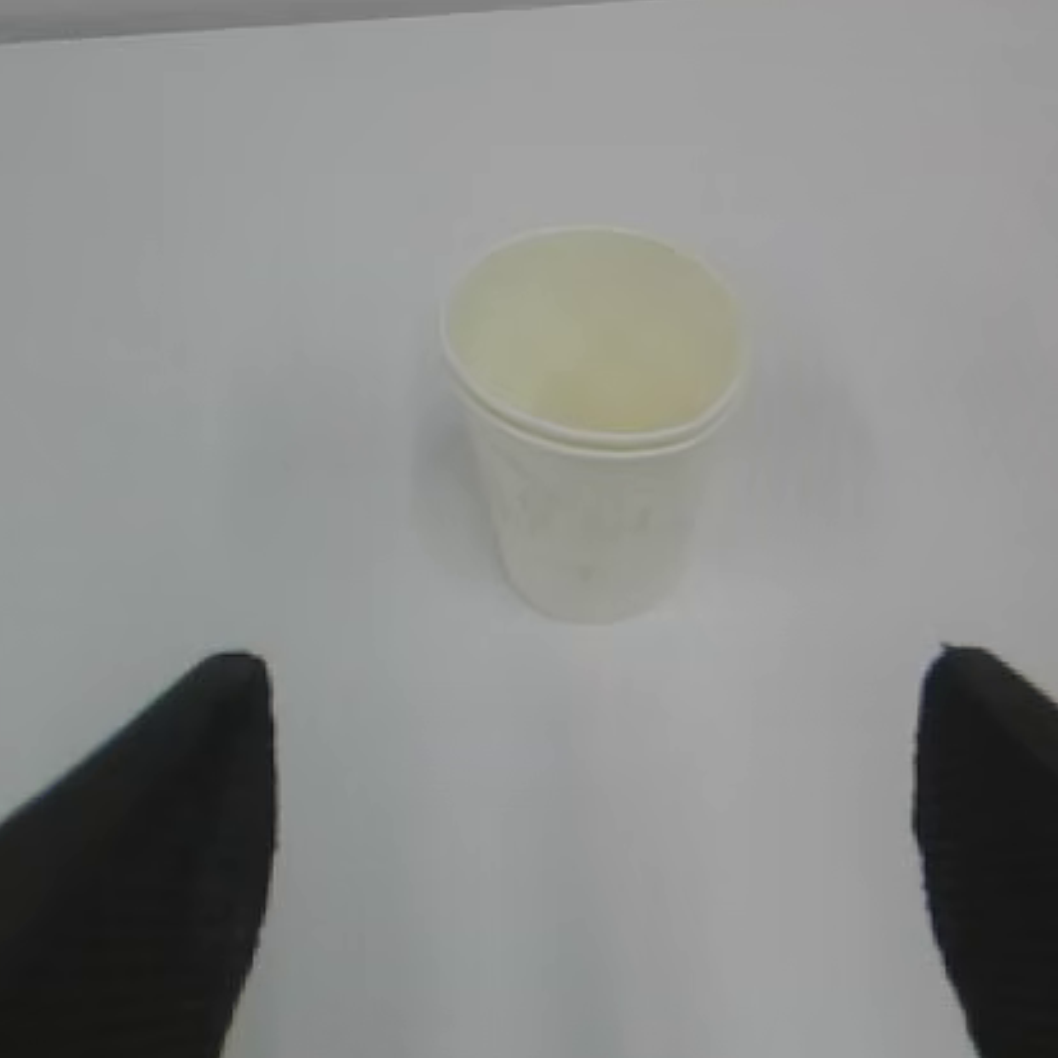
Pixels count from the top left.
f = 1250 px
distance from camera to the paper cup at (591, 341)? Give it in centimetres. Estimated at 33.3 centimetres.
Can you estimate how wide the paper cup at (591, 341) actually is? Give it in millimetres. Approximately 64 millimetres.
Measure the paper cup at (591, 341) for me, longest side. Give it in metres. Estimated 0.102 metres.
